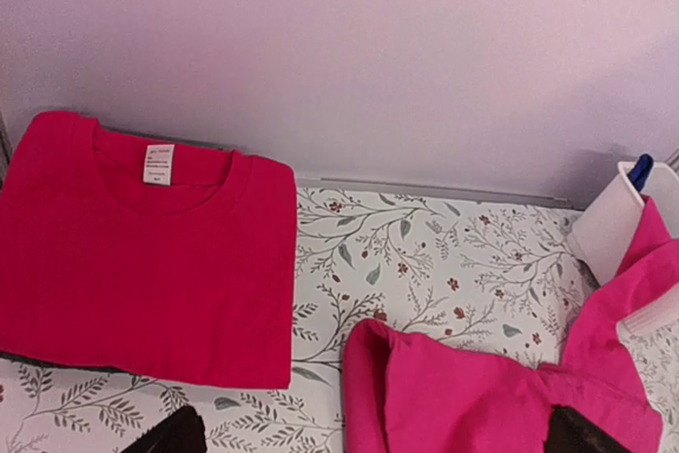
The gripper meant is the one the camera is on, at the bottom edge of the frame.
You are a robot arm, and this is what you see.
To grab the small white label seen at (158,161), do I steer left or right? Left
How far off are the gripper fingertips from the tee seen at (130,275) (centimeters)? About 24.7 centimeters
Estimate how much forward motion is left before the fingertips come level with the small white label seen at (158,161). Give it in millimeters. About 240 millimeters
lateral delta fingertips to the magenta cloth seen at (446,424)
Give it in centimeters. Right: 7.0 centimeters
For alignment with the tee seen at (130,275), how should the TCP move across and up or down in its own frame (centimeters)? Left: 18.2 centimeters; down: 5.6 centimeters
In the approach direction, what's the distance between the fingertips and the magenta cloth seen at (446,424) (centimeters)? About 18.0 centimeters
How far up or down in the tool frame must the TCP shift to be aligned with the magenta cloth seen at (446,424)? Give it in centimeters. Down: 24.0 centimeters
